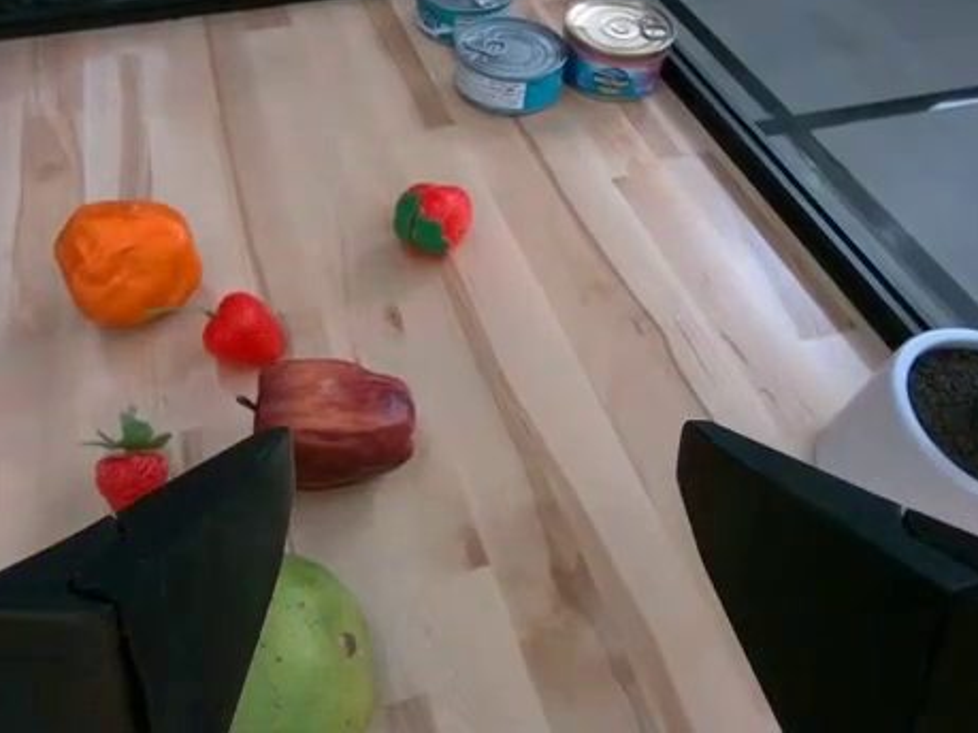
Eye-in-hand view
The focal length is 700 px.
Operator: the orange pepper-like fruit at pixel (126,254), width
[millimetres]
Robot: about 66 mm
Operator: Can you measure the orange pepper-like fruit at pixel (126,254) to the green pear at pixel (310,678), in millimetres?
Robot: about 234 mm
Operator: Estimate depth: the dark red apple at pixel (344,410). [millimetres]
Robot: about 309 mm
